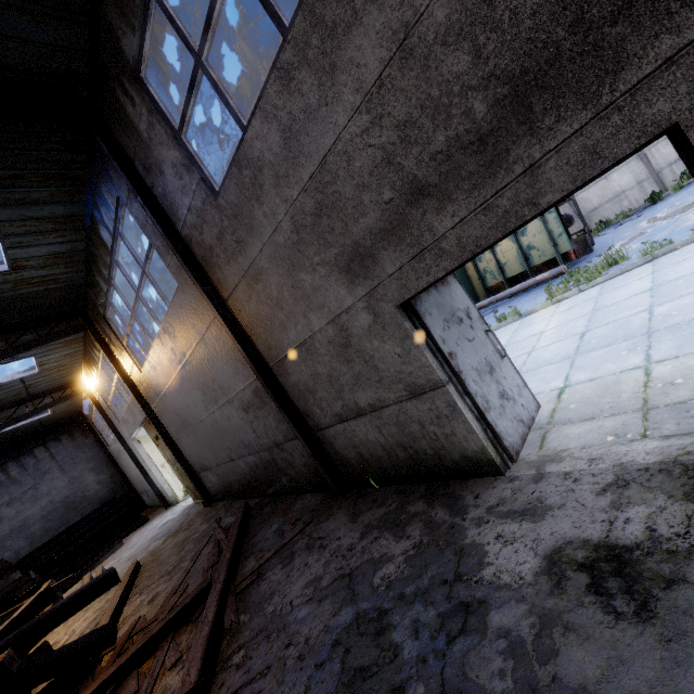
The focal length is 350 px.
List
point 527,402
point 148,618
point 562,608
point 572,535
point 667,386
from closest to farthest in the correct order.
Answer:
point 562,608 < point 572,535 < point 667,386 < point 527,402 < point 148,618

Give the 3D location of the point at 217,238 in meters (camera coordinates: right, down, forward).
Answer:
(-1.94, -1.63, 5.20)

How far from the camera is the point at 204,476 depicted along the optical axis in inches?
448

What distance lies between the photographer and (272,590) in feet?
14.9

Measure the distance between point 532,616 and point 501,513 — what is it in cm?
107

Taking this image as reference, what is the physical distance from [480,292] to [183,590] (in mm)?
15637

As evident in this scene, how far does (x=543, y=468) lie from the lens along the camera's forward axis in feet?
11.6

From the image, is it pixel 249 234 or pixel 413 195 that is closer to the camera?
pixel 413 195

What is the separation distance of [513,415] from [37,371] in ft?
58.2

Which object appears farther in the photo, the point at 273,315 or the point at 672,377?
the point at 273,315

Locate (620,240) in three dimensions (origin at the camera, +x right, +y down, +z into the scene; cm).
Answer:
(899, -351, 1139)

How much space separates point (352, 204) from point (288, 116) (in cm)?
111

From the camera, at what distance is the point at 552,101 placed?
7.41 feet

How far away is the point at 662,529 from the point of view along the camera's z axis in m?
2.30

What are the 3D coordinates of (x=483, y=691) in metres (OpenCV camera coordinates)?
(0.82, 2.06, 2.08)

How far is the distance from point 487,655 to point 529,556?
2.57ft

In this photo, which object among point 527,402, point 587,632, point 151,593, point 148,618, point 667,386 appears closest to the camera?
point 587,632

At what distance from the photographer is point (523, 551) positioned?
110 inches

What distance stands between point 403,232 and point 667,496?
2.90 meters

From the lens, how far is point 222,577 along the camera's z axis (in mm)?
5270

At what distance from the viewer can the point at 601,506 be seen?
8.96 ft

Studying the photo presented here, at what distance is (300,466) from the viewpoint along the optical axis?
22.2ft

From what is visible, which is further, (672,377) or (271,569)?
(271,569)
